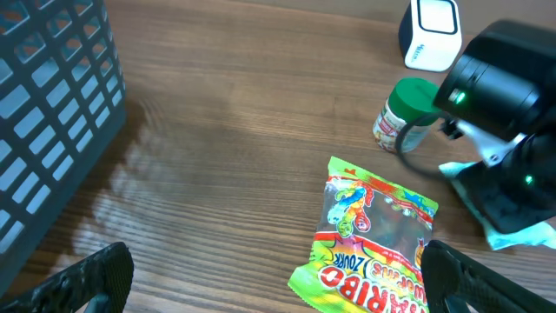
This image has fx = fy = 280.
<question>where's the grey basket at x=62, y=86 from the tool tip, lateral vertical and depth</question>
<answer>0.196 m to the left; 0.018 m up; 0.184 m forward</answer>
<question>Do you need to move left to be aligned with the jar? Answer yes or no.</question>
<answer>No</answer>
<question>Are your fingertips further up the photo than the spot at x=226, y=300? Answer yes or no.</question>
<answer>Yes</answer>
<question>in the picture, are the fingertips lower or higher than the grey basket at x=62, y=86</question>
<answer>Lower</answer>
